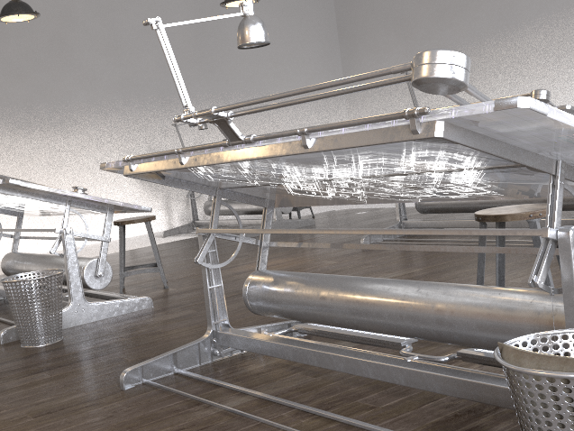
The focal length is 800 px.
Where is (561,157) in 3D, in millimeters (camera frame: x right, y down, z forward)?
(694, -148, 2085)

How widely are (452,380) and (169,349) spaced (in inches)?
67.8

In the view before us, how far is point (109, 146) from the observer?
10.2 metres

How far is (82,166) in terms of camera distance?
10.0 meters

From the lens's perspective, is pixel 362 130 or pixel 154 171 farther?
pixel 154 171

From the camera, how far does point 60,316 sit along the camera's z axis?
4.27 metres

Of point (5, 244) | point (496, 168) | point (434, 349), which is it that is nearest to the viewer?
point (496, 168)

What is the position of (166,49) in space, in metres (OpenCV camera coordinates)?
(-0.38, -0.52, 2.48)

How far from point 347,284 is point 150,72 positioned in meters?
8.23

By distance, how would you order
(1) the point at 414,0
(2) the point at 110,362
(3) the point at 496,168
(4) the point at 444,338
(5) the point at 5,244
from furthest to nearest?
(1) the point at 414,0, (5) the point at 5,244, (2) the point at 110,362, (4) the point at 444,338, (3) the point at 496,168

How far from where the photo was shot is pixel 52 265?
517 centimetres

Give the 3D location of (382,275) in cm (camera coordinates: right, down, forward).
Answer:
(60, 38, 511)

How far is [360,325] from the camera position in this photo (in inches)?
115

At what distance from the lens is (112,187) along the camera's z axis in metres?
10.3

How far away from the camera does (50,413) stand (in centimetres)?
296

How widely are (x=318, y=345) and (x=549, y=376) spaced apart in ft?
4.70

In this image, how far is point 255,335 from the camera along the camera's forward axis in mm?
3236

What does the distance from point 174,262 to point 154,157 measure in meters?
4.25

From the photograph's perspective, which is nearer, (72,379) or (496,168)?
(496,168)

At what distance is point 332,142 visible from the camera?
2.14 metres

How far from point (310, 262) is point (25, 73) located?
5.32 metres

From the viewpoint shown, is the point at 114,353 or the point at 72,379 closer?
the point at 72,379

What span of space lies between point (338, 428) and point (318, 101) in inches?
405
